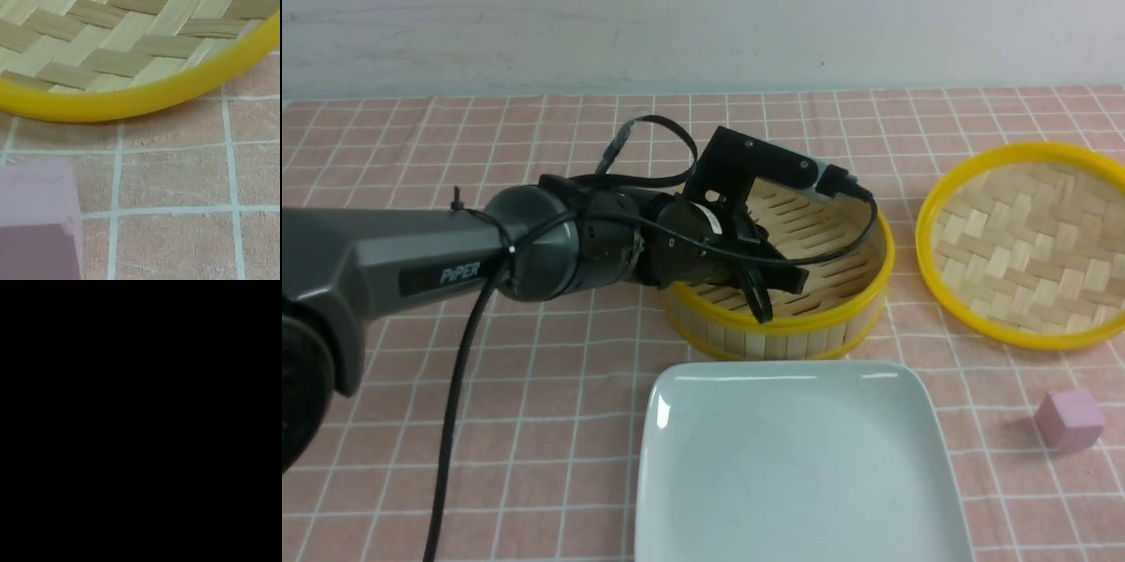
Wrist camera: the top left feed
Camera distance of the pink cube at (26, 228) in m? 0.241 m
Camera-to-point at (107, 88) range in m? 0.340 m
Less than 0.2 m from the camera: is that where the point at (56, 185) is? No
How far away does the point at (99, 275) sit from the point where this was shot in m? 0.268 m
How far from the camera would you say the point at (245, 31) is in m? 0.328 m
Please determine whether the point at (37, 201) is closer to the camera than the point at (254, 25). Yes
The point at (257, 43) is how far from the camera in m? 0.311 m
